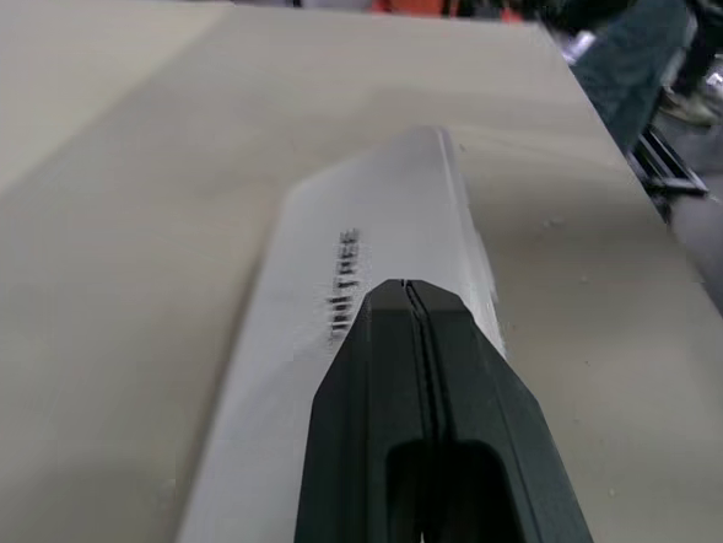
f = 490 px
Q: Estimate the camera's range to the surface at x=672, y=258. Report lengths in centimetres. Just the number.
A: 24.3
Q: i need the depth for the surface at x=345, y=296
Report lengths in centimetres. Just the number.
A: 13.9
Q: Taking 60 centimetres as the threshold, is the surface at x=602, y=151 beyond it from the camera? (yes/no)
A: no
Q: Depth reading at the surface at x=134, y=92 in centimetres? Just the number.
A: 38.1
Q: Between the surface at x=708, y=305 and the surface at x=534, y=437, which is further from where the shot was taken?
A: surface at x=708, y=305
Q: In the actual world, the surface at x=134, y=92 is how far from the surface at x=602, y=151 in centimetres? Just the number.
A: 35.4
Q: Estimate the camera's range to the surface at x=562, y=234. Report lengths in centimetres. Just the number.
A: 25.5
Q: Say how far the surface at x=534, y=437 is from the surface at x=672, y=258. Report lengths in centimetres. Just the number.
A: 22.9
